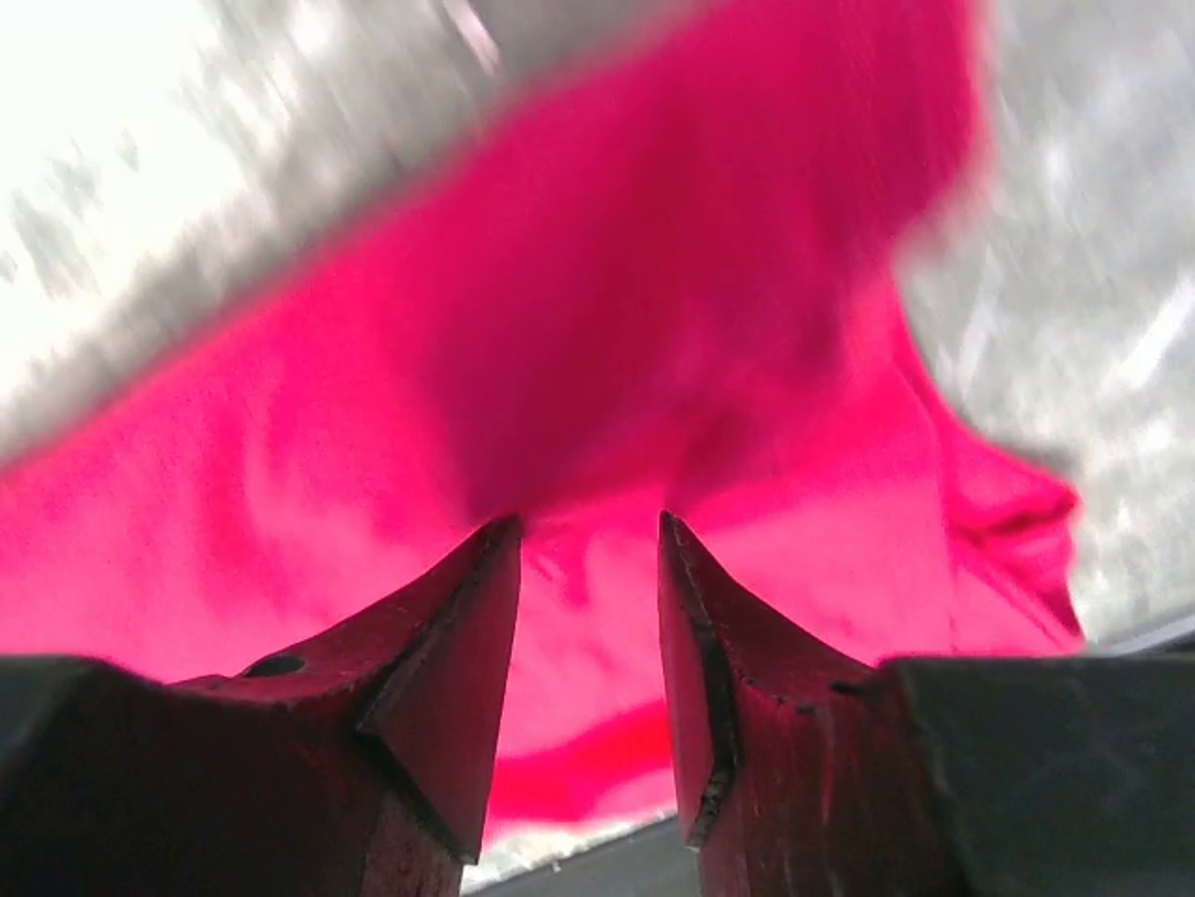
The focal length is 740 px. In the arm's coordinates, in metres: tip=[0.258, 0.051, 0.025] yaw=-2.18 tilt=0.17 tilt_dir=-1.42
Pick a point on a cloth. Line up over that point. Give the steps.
Cloth: pixel (628, 316)
Where the gripper would land: (582, 503)
Gap right in the image ≈ 0.009 m
Gap up in the image ≈ 0.044 m
Image right, in the arm's axes = (cos(yaw), sin(yaw)) = (cos(-2.18), sin(-2.18)) = (-0.572, -0.820)
Image up, in the arm's axes = (-sin(yaw), cos(yaw)) = (0.820, -0.572)
Move = gap right × image right + gap up × image up = 0.009 × (-0.572, -0.820) + 0.044 × (0.820, -0.572) = (0.031, -0.033) m
New position = tip + move = (0.258, 0.051) + (0.031, -0.033) = (0.289, 0.018) m
Length of the move = √(0.031² + (-0.033)²) = 0.045 m
Lined up to begin with (within 0.02 m)? 0.045 ≥ 0.02, so no
